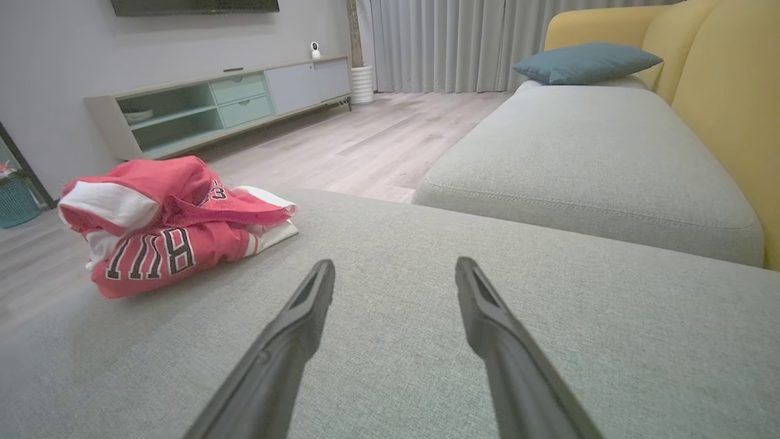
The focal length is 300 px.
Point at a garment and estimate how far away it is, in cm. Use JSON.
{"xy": [164, 226], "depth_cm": 30.1}
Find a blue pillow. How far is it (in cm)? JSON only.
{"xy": [584, 61], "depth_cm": 126.4}
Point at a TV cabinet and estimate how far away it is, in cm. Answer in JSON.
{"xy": [231, 100], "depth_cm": 200.6}
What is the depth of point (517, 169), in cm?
55.2
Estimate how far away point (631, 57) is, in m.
1.225
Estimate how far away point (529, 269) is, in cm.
28.5
